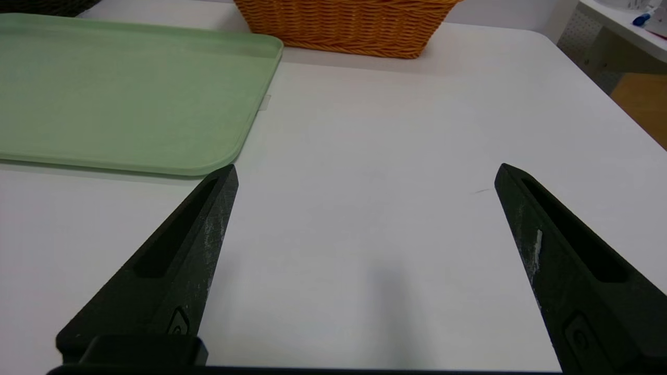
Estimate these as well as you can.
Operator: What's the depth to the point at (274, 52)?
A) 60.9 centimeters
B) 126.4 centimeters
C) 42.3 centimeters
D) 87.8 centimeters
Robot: C
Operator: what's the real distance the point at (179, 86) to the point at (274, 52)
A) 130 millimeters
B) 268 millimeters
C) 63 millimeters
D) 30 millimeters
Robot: A
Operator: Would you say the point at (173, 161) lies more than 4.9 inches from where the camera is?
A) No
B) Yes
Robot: B
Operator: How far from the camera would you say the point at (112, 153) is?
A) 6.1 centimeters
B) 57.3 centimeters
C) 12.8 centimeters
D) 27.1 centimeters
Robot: D
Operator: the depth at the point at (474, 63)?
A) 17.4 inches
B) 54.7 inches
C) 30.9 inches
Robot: A
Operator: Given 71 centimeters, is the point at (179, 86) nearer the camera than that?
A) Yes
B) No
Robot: A
